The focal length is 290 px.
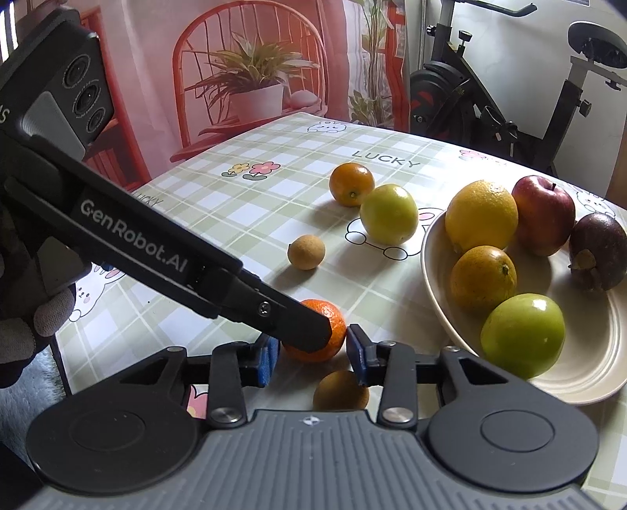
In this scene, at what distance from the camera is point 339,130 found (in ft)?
1.519

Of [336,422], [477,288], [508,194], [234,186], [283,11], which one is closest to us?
[336,422]

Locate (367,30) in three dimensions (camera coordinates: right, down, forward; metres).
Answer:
(0.183, -0.733, 0.718)

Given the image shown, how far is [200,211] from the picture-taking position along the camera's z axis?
30.8 centimetres

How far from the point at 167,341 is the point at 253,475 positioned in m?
0.168

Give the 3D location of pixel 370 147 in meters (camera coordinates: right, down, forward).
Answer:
(0.085, -0.159, 0.391)

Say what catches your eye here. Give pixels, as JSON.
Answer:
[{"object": "cream oval plate", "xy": [580, 388]}, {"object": "small orange mandarin", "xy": [310, 355]}]

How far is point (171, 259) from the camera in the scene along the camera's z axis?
0.071m

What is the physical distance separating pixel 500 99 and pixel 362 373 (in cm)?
138.1

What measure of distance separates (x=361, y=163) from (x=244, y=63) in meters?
0.459

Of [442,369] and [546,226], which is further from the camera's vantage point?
[546,226]

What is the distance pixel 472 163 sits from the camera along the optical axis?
0.333 m

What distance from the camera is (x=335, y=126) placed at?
48.5 cm

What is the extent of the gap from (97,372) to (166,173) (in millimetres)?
349

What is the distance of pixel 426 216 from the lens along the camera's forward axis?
0.830ft

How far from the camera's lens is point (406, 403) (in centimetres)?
6.0

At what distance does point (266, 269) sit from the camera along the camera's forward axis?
22.5 cm

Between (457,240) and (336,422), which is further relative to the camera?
(457,240)
